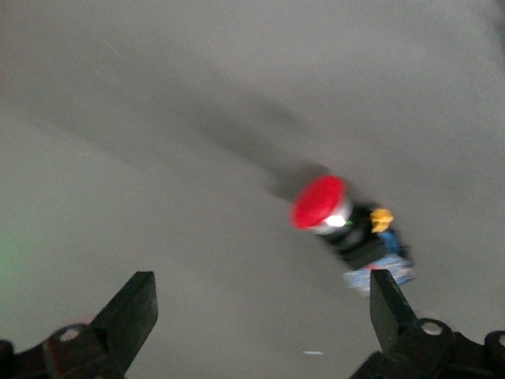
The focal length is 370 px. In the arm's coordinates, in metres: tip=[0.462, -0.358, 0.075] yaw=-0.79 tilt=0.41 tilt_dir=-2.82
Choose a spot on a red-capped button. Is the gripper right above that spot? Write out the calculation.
Red-capped button: pixel (317, 201)
Spot straight below the gripper: (290, 211)
Error right in the image: about 0.017 m
Error up in the image: about 0.011 m
Image right, in the arm's axes = (cos(yaw), sin(yaw)) = (cos(-0.79), sin(-0.79)) = (0.704, -0.710)
Image up, in the arm's axes = (-sin(yaw), cos(yaw)) = (0.710, 0.704)
Move = error right * image right + error up * image up = 0.017 * (0.704, -0.710) + 0.011 * (0.710, 0.704) = (0.020, -0.004) m
Target = tip + move = (0.462, -0.358) + (0.020, -0.004) = (0.482, -0.362) m
Length of the move = sqrt(0.020^2 + (-0.004)^2) = 0.02040 m
Lined up (within 0.02 m)? 0.02040 >= 0.02, so no
